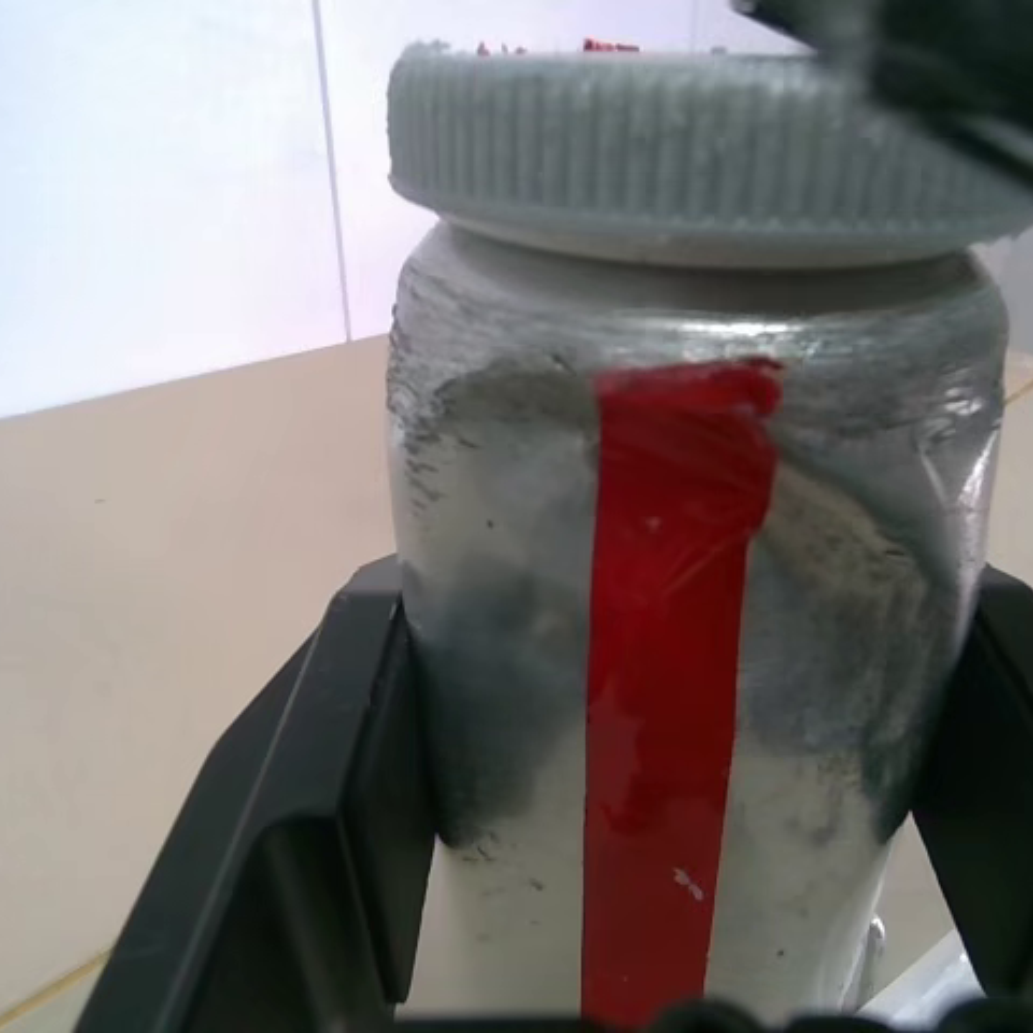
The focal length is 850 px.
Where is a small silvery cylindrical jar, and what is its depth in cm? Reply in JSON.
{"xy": [698, 338], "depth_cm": 5.5}
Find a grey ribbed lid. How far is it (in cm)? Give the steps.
Pixel: (881, 199)
Edge pixels: (390, 150), (982, 167)
Size in pixels = sqrt((982 - 390)**2 + (167 - 150)**2) = 592 px
Physical size ~ 4.0 cm
Depth = focal length * physical size / size in pixels = 850 * 4.0 / 592 = 5.7 cm
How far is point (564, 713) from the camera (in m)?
0.07
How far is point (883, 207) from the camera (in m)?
0.05
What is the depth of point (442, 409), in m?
0.06
